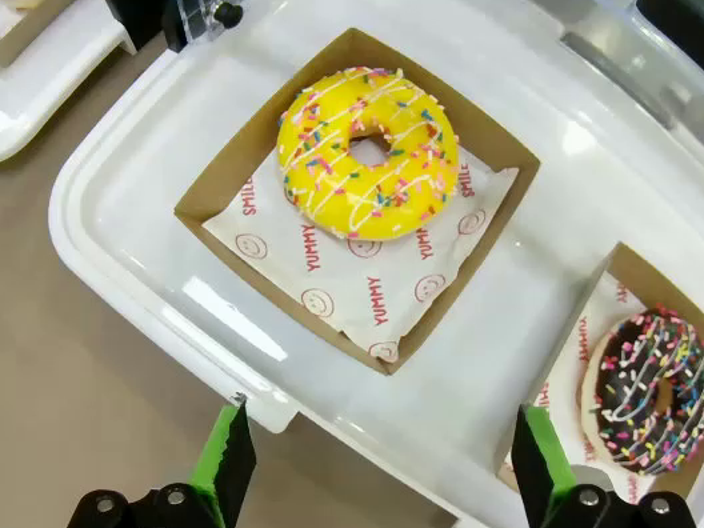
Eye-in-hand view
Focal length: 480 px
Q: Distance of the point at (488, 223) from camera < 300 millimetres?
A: Yes.
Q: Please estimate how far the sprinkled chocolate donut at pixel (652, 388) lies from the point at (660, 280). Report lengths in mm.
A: Around 62 millimetres.
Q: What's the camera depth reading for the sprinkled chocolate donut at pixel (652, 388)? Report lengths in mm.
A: Around 217 millimetres.
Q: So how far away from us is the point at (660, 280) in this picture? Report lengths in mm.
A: Around 238 millimetres.
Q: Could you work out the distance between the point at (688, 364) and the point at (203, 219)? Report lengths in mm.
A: Around 276 millimetres.
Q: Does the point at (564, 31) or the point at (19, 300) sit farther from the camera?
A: The point at (564, 31).
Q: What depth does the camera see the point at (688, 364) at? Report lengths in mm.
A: Around 223 millimetres.
